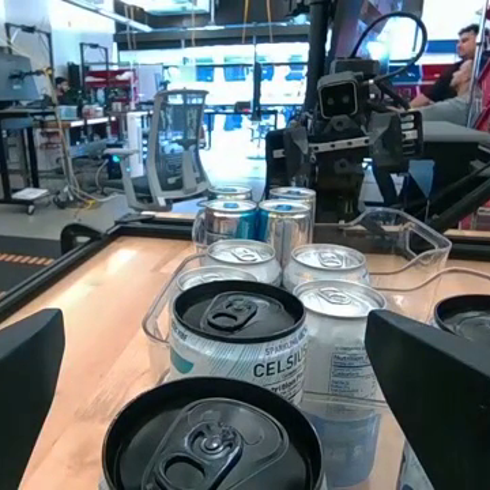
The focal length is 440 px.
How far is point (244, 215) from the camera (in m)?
0.44
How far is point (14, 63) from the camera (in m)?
4.73
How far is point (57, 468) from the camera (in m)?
0.31
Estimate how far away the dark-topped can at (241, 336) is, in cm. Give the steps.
Real span: about 5.3 cm
Edge pixels: (171, 323), (305, 348)
Span in pixels = sqrt((305 - 171)^2 + (348 - 323)^2) = 136 px
Depth = focal length * real span / span in pixels = 440 * 5.3 / 136 = 17.1 cm
